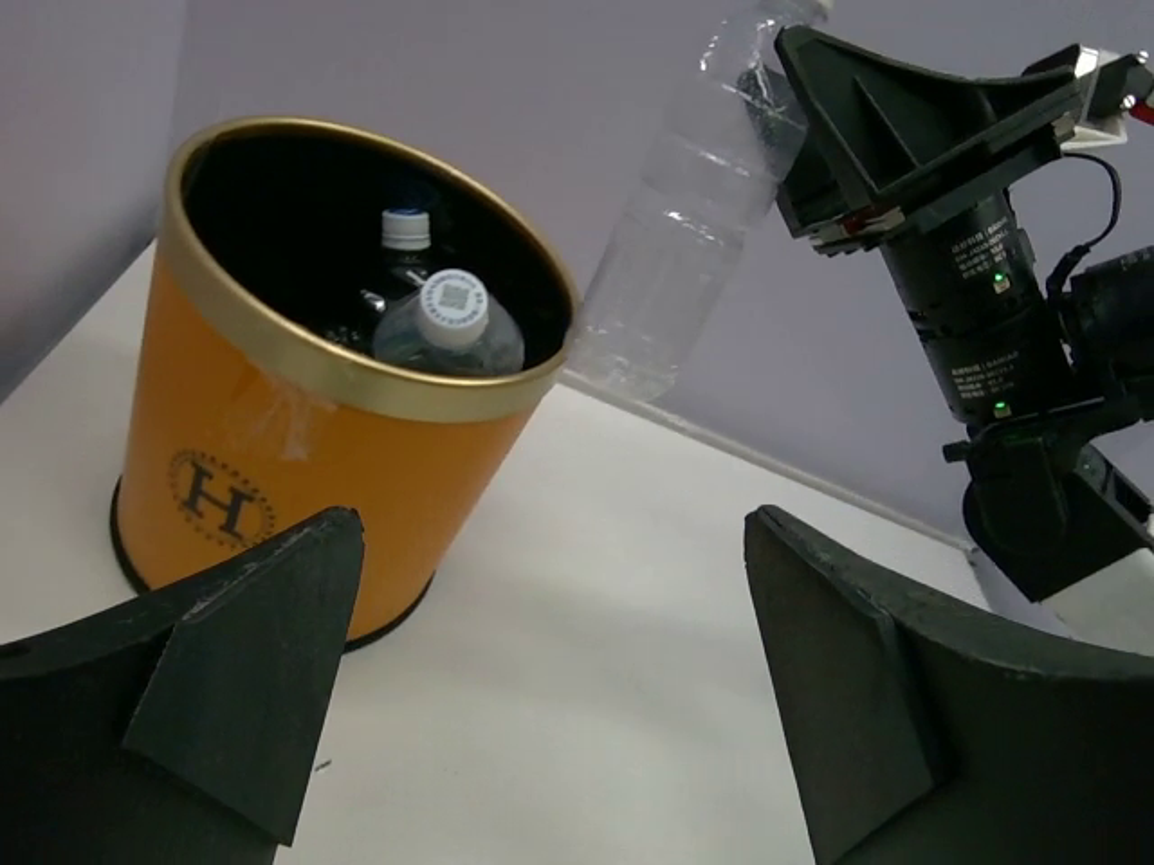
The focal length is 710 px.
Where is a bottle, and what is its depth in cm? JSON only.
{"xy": [727, 145], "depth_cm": 29.5}
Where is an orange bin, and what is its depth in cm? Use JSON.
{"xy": [265, 424], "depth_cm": 33.0}
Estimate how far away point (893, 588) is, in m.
0.098
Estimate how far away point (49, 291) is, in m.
0.537
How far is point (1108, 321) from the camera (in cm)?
29.7
